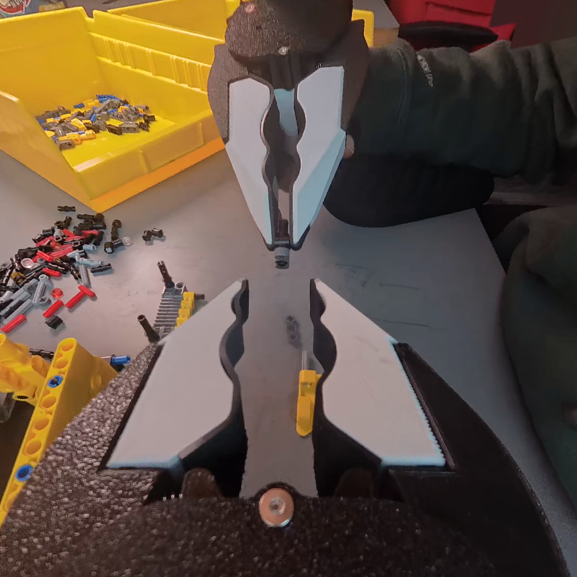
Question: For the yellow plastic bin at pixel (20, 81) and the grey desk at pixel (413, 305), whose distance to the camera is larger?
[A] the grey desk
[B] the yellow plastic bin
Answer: [B]

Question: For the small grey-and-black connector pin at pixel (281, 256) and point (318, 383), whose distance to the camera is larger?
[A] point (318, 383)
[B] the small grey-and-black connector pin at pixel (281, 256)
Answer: [A]

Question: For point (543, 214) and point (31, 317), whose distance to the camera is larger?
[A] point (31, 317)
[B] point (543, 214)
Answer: [B]

